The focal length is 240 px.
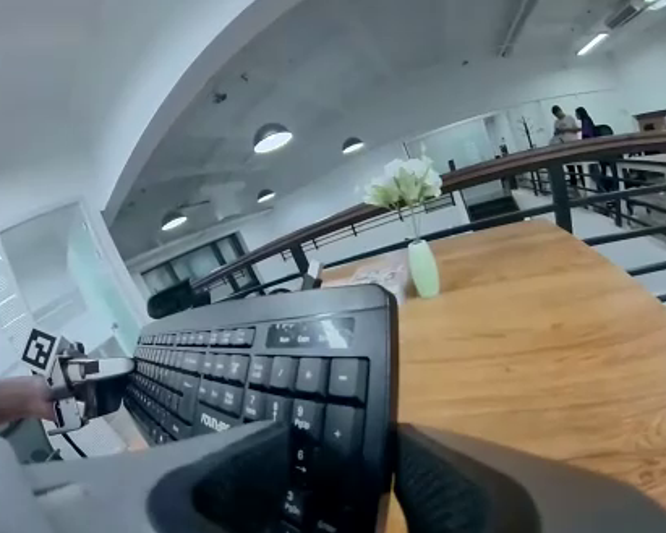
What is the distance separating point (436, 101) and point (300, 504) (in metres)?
6.529

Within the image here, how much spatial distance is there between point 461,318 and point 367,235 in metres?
6.567

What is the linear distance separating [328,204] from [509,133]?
4762 millimetres

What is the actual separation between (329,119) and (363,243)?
3.271m

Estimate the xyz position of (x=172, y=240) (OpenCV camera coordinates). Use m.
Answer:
(-3.557, -0.661, 4.968)

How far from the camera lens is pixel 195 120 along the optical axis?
11.153 ft

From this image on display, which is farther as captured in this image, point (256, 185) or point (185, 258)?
point (256, 185)

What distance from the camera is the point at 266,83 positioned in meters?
3.342

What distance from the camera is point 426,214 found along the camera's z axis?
20.732 feet

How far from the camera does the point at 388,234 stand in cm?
660.7

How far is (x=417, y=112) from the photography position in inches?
201.81

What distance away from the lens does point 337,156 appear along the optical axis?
5954 millimetres

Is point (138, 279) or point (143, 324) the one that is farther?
point (138, 279)

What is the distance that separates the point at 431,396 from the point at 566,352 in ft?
0.641

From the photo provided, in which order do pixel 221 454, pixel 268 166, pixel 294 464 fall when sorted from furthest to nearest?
pixel 268 166 → pixel 294 464 → pixel 221 454

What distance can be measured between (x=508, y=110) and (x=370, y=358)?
6729mm

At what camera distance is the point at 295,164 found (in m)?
6.278

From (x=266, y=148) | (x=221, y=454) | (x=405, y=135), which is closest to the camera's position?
(x=221, y=454)

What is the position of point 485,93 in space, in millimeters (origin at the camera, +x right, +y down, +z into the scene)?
(3249, -3925, 4388)

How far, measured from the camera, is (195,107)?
310.9 centimetres

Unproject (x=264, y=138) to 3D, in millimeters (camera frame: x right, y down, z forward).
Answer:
(-828, -1585, 2859)

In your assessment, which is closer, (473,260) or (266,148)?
(473,260)

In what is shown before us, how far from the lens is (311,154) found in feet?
20.011
